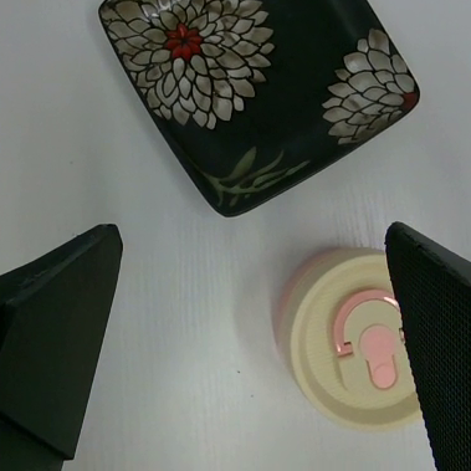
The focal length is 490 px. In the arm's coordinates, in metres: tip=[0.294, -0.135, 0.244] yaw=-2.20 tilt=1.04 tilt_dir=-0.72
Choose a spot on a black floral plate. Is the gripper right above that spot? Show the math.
Black floral plate: at (257, 55)
Spot straight below the gripper: (212, 247)
Gap right in the picture ≈ 0.034 m
Gap up in the picture ≈ 0.150 m
Picture right, in the arm's axes = (cos(yaw), sin(yaw)) = (cos(-2.20), sin(-2.20)) = (-0.589, -0.808)
Picture up, in the arm's axes = (-sin(yaw), cos(yaw)) = (0.808, -0.589)
Move = gap right × picture right + gap up × picture up = 0.034 × (-0.589, -0.808) + 0.150 × (0.808, -0.589) = (0.101, -0.116) m
Goal = tip + move = (0.294, -0.135) + (0.101, -0.116) = (0.395, -0.251) m
Length of the move = √(0.101² + (-0.116)²) = 0.154 m
Lined up (within 0.02 m)? 0.154 ≥ 0.02, so no
